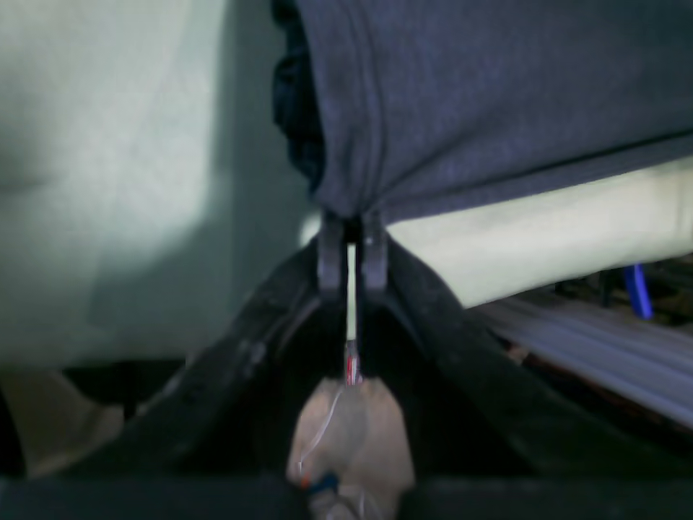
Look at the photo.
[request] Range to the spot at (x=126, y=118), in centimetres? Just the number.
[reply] 12.5
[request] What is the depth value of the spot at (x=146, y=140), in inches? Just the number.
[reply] 5.1
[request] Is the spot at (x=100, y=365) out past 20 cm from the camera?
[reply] No
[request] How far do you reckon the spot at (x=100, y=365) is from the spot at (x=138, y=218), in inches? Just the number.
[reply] 2.1
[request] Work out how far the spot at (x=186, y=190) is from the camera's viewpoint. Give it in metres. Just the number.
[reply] 0.136
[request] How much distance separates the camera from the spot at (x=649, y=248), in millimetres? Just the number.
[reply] 255
